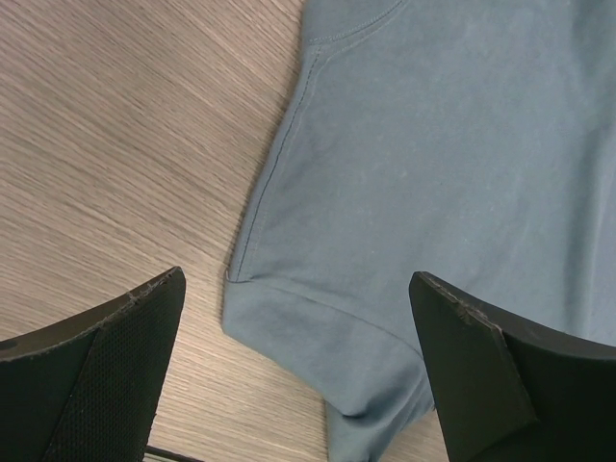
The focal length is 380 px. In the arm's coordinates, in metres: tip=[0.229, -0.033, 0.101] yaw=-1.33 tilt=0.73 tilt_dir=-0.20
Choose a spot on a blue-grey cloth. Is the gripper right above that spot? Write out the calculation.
Blue-grey cloth: pixel (444, 146)
Where the gripper would land: (248, 231)
Offset right in the image ≈ 0.140 m
Offset up in the image ≈ 0.050 m
Image right, in the arm's axes = (cos(yaw), sin(yaw)) = (cos(-1.33), sin(-1.33)) = (0.238, -0.971)
Image up, in the arm's axes = (-sin(yaw), cos(yaw)) = (0.971, 0.238)
Move = offset right × image right + offset up × image up = 0.140 × (0.238, -0.971) + 0.050 × (0.971, 0.238) = (0.082, -0.124) m
Target = tip + move = (0.229, -0.033) + (0.082, -0.124) = (0.311, -0.157) m
Distance to move = √(0.082² + (-0.124)²) = 0.149 m
Lined up (within 0.02 m)? 0.149 ≥ 0.02, so no
